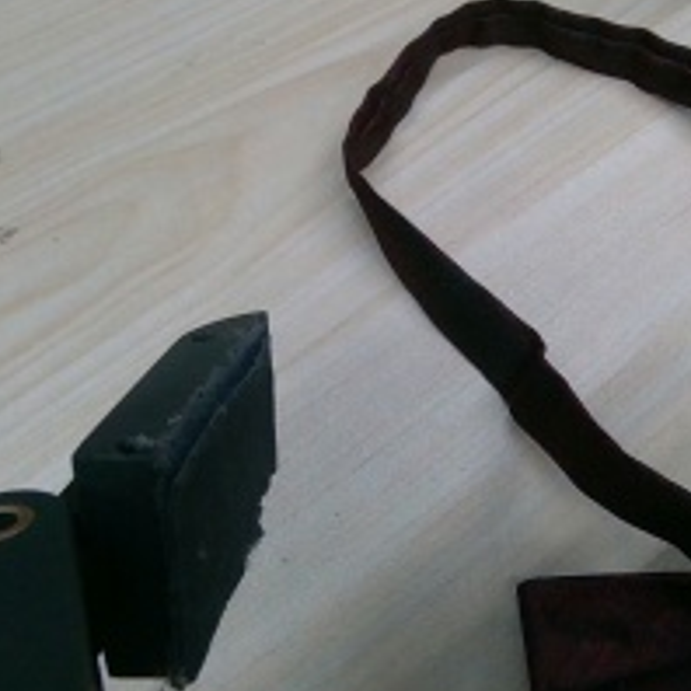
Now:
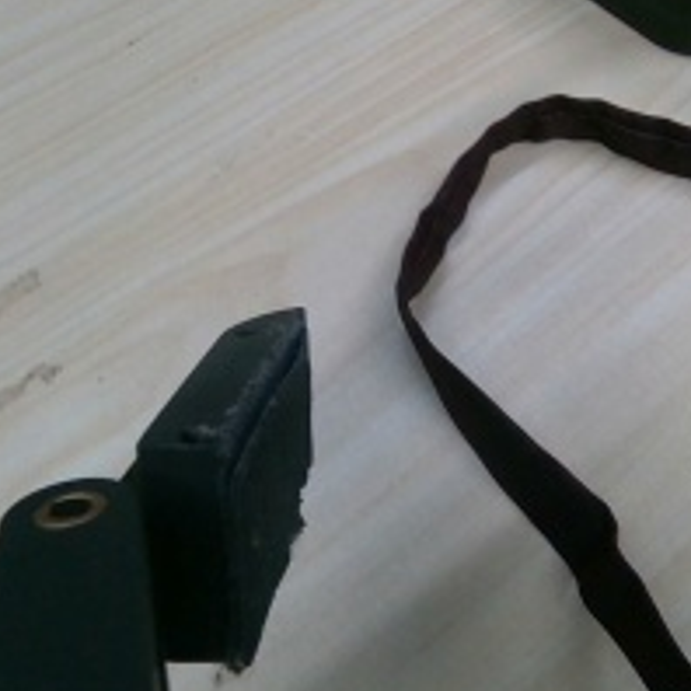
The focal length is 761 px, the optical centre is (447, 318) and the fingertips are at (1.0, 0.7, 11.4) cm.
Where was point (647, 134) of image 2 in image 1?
[581, 33]
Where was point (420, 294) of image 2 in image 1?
[369, 167]
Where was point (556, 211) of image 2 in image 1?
[498, 102]
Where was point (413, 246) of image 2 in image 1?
[362, 115]
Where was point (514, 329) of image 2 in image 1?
[456, 198]
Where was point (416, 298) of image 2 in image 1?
[366, 169]
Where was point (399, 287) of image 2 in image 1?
[348, 159]
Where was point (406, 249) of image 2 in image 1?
[355, 118]
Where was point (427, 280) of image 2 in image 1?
[375, 156]
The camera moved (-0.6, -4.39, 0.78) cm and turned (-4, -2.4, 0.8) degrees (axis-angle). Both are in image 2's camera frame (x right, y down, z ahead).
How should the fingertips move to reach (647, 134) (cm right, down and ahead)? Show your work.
In image 1: (581, 33)
Lens distortion: small
Without the rotation = (581, 33) rotated by (4, 2.4, -0.8) degrees = (614, -34)
Parallax in y = -34 − 134 = -168 px
Pixels from centre = -34 − 318 = -352 px
Depth = (focal length × move down − pixels from centre × move ahead) ÷ parallax = (761 × (-4.39) − (-352) × 0.78) ÷ (-168) = (-3340.79 − (-274.56)) ÷ (-168) = -3066.23 ÷ (-168) = 18.3 cm
Right of the camera = (x − centre x) × depth ÷ focal length = (647 − 447) × 18.3 ÷ 761 = 4.8 cm
Down from the camera = (y − centre y) × depth ÷ focal length = (134 − 318) × 18.3 ÷ 761 = -4.4 cm
From the fingertips = (right, down, depth) − fingertips = (4.8, -4.4, 18.3) − (1.0, 0.7, 11.4) = (3.8, -5.1, 6.9) cm
Between the fingers? no
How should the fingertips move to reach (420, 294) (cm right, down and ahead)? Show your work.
In image 1: (369, 167)
Lens distortion: small
Without the rotation = (369, 167) rotated by (4, 2.4, -0.8) degrees = (398, 112)
Parallax in y = 112 − 294 = -182 px
Pixels from centre = 112 − 318 = -206 px
Depth = (focal length × move down − pixels from centre × move ahead) ÷ parallax = (761 × (-4.39) − (-206) × 0.78) ÷ (-182) = (-3340.79 − (-160.68)) ÷ (-182) = -3180.11 ÷ (-182) = 17.5 cm
Right of the camera = (x − centre x) × depth ÷ focal length = (420 − 447) × 17.5 ÷ 761 = -0.6 cm
Down from the camera = (y − centre y) × depth ÷ focal length = (294 − 318) × 17.5 ÷ 761 = -0.6 cm
From the fingertips = (right, down, depth) − fingertips = (-0.6, -0.6, 17.5) − (1.0, 0.7, 11.4) = (-1.6, -1.3, 6.1) cm
Between the fingers? no
